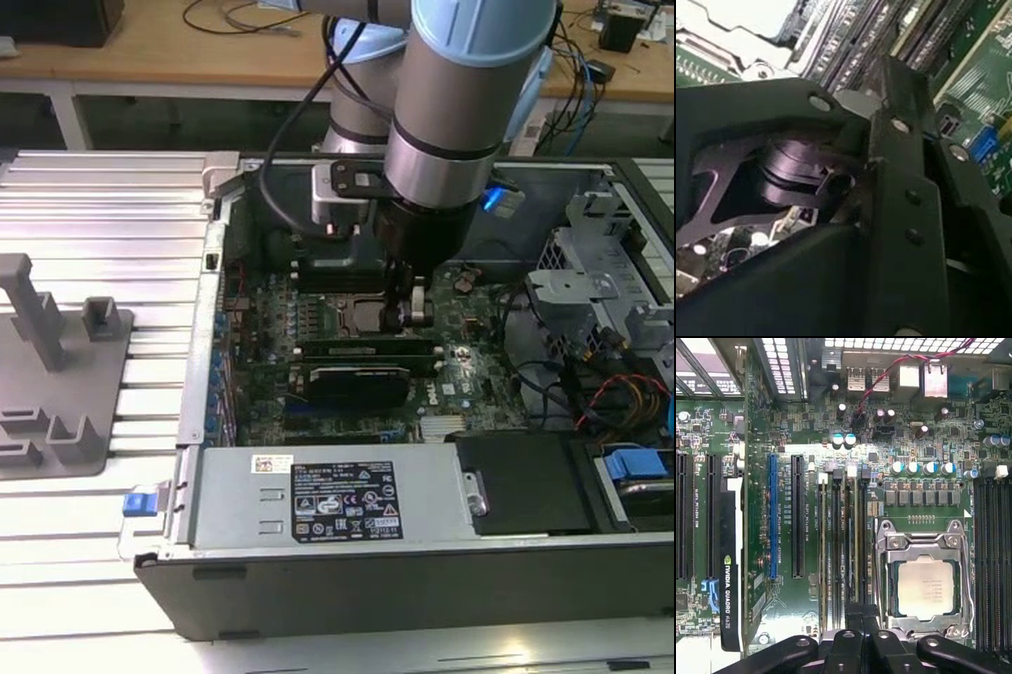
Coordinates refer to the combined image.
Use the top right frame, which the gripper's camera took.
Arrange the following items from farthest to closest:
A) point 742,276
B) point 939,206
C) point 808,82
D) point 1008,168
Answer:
point 1008,168
point 808,82
point 939,206
point 742,276

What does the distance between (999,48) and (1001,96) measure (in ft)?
0.07

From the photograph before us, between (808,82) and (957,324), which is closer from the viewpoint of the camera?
(957,324)

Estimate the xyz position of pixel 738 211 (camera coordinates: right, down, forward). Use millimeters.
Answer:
(-20, 8, 107)

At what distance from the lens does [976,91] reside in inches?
8.24

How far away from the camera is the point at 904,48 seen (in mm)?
199

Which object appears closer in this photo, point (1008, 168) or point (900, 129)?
point (900, 129)

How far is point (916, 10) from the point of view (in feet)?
0.62

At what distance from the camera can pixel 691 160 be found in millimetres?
85

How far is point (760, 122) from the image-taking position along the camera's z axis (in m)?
0.10

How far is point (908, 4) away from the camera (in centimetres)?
19.0

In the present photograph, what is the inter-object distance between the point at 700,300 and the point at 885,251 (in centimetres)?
2.7

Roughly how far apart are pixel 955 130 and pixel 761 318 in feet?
0.52

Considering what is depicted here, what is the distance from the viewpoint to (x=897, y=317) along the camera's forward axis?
7.1 centimetres

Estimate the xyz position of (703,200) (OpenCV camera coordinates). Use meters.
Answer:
(-0.026, 0.006, 0.100)

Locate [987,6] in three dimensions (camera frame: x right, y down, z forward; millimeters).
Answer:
(46, -52, 169)

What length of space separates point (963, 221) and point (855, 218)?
0.082ft

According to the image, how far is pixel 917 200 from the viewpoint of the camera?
9.8 centimetres

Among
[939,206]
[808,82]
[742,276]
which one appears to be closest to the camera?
[742,276]

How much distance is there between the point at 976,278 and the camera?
0.10 meters

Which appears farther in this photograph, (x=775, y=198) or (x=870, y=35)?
(x=870, y=35)

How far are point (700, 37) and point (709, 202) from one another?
121 mm
